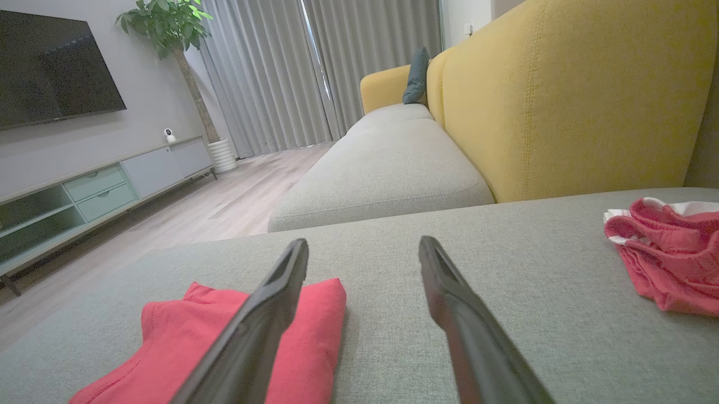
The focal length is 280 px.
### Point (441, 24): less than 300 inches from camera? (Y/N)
Y.

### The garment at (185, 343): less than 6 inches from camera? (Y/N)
N.

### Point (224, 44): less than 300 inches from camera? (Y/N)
Y.

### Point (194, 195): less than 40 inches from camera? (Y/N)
N.

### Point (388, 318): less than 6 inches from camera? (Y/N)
N.

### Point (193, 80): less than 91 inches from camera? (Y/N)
N.

